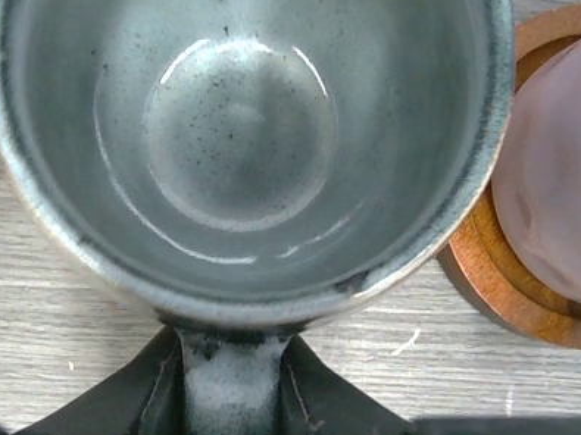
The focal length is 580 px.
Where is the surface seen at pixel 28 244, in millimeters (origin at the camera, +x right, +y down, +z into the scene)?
(-79, 8, 168)

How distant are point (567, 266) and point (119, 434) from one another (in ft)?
0.434

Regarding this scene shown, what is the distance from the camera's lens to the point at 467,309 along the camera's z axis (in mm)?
195

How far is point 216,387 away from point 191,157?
54 mm

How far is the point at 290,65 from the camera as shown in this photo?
13.6 cm

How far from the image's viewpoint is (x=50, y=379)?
167 millimetres

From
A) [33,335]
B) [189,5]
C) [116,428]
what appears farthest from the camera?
[33,335]

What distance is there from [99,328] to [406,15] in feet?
0.397

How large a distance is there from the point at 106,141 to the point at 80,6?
0.027 meters

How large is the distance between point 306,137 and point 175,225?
0.120 feet

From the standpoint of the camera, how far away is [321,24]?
130mm

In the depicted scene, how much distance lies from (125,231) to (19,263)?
0.077m

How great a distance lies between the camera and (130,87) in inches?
4.96

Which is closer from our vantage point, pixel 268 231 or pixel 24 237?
pixel 268 231

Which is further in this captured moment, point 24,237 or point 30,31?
point 24,237

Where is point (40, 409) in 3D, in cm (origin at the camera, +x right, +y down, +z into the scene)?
(-7.6, 5.8, 16.6)

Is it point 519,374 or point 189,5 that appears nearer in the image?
point 189,5

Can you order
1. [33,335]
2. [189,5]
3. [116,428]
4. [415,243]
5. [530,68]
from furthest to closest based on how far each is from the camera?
[530,68], [33,335], [189,5], [415,243], [116,428]

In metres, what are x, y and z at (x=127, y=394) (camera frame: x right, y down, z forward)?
(-0.026, 0.028, 0.089)

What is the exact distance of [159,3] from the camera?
4.81 inches

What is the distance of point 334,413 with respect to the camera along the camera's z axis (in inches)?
3.26

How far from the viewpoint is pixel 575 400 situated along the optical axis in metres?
0.201

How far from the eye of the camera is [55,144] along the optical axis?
0.103 metres
